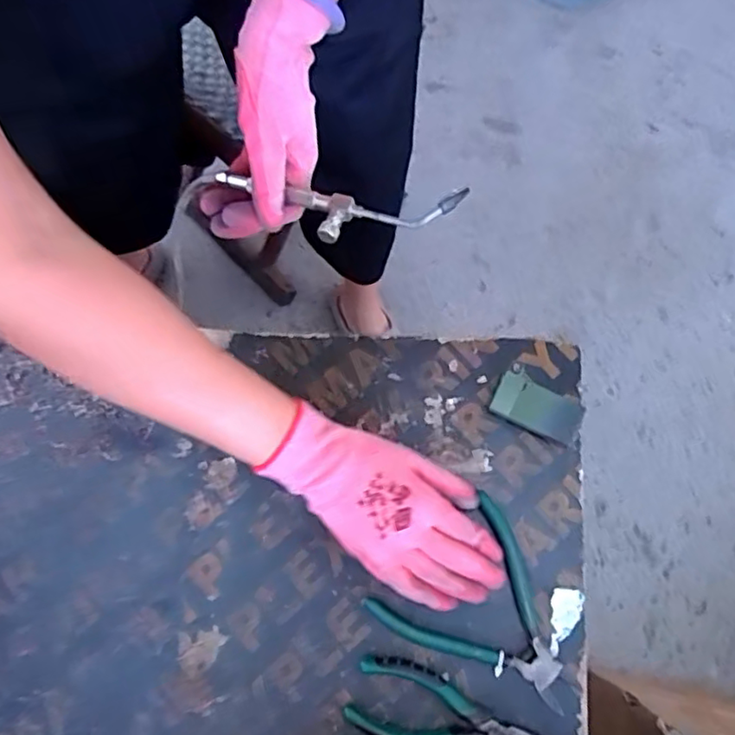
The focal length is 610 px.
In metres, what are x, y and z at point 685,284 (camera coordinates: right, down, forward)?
(0.589, -0.152, 1.120)

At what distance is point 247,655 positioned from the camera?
1.399 ft

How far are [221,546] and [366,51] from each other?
471 mm

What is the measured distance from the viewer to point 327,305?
111.3 centimetres

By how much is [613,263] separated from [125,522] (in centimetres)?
98.8

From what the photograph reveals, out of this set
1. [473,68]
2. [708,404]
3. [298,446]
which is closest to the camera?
[298,446]

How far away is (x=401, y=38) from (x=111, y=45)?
0.270 metres

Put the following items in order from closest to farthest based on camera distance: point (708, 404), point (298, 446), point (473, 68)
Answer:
point (298, 446) → point (708, 404) → point (473, 68)

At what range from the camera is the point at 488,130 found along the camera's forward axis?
122.1 cm

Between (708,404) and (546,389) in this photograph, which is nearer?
(546,389)

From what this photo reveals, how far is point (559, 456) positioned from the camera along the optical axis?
1.494 feet

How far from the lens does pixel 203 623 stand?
433mm

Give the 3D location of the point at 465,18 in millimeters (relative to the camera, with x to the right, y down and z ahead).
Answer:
(205, -716, 1312)

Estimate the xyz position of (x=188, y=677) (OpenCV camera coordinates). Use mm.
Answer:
(-127, 221, 423)

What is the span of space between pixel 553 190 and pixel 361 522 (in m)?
0.959

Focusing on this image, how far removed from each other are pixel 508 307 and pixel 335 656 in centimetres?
79.8

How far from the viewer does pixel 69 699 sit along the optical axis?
1.392 ft

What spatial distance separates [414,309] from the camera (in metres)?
1.121

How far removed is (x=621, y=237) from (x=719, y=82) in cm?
39.8

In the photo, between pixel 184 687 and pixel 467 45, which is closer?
pixel 184 687

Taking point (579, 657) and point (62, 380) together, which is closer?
point (579, 657)

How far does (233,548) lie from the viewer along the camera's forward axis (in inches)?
17.74

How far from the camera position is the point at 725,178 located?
1178 millimetres
